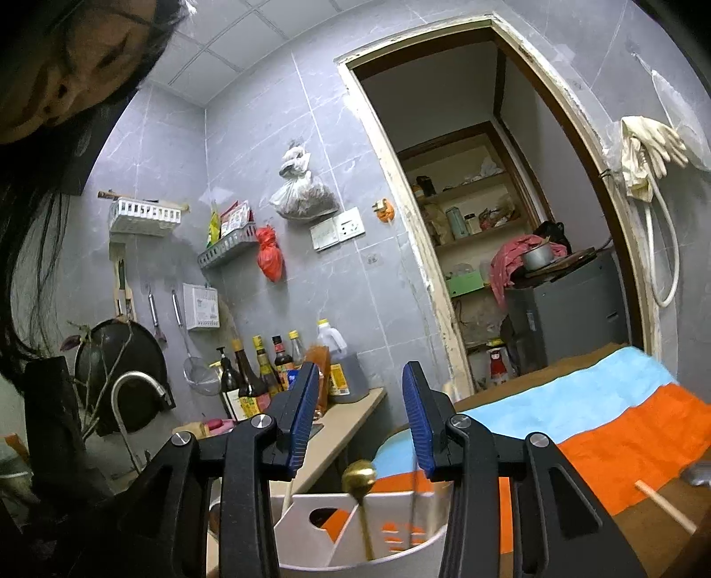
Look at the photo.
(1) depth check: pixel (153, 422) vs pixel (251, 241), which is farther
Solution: pixel (251, 241)
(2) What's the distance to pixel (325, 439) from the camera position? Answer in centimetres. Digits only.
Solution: 52.7
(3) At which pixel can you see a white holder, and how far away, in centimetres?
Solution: (355, 534), 13.3 cm
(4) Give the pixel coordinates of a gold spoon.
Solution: (358, 476)
